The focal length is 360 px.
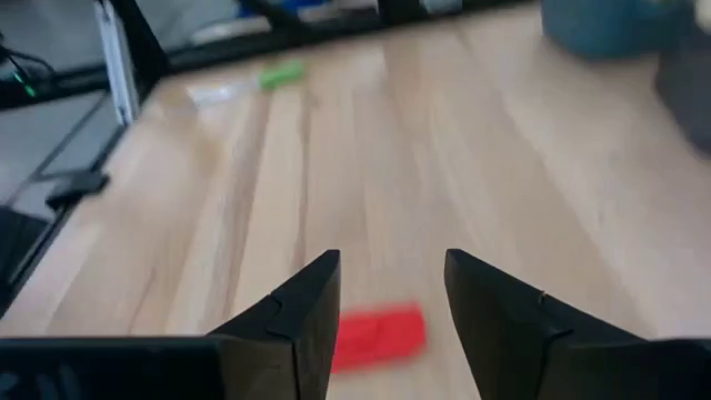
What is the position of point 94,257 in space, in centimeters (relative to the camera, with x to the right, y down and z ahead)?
(-21.5, 4.6, 29.3)

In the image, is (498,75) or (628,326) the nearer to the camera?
(628,326)

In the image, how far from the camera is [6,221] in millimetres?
344

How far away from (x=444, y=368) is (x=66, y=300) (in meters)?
0.275

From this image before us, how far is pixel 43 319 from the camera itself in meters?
0.257

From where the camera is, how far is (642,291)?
0.645 feet

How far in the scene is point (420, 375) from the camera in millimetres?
188

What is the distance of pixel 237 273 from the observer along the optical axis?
0.838ft

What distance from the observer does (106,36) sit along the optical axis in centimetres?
44.8

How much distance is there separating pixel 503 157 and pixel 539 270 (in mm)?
106

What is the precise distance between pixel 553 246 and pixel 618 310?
4.8cm

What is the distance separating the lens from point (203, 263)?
0.268 metres

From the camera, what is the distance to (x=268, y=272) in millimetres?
251

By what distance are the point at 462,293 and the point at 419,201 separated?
0.183 m

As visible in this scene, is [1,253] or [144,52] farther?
[144,52]

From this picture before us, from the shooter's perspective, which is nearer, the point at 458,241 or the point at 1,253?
the point at 458,241

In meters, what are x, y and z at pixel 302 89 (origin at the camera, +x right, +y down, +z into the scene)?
(-0.064, -0.133, 0.426)

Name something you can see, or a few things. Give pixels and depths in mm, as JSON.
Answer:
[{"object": "red spatula", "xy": [379, 337], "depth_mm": 201}]
